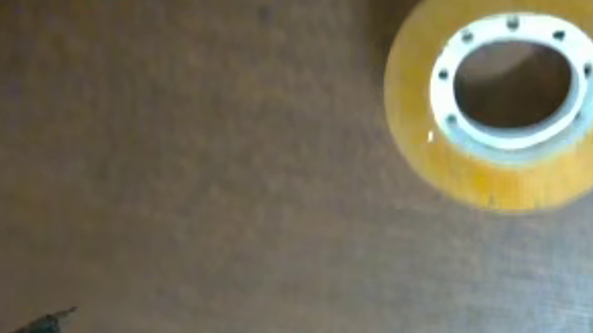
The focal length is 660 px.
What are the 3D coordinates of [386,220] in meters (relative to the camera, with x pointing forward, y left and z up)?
(0.169, -0.024, -0.014)

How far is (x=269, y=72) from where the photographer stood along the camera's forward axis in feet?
0.539

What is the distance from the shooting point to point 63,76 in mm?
176

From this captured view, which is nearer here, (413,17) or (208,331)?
(413,17)

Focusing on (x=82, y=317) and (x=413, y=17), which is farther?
(x=82, y=317)

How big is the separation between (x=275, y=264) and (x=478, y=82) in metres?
0.072

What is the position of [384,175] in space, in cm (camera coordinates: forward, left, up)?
(16.6, -2.3, -0.2)

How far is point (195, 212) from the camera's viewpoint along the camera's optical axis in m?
0.179

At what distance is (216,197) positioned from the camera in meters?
0.177

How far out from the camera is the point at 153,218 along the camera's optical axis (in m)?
0.182

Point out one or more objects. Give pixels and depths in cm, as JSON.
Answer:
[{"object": "yellowish tape roll", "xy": [520, 86], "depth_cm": 15.1}]

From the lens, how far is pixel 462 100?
0.155 m

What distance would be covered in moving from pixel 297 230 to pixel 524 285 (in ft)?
0.199

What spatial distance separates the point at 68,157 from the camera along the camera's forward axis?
0.183m

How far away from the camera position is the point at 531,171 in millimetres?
140

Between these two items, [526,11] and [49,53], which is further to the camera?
[49,53]

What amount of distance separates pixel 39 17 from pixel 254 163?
0.212ft

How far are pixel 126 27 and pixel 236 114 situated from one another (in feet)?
0.113
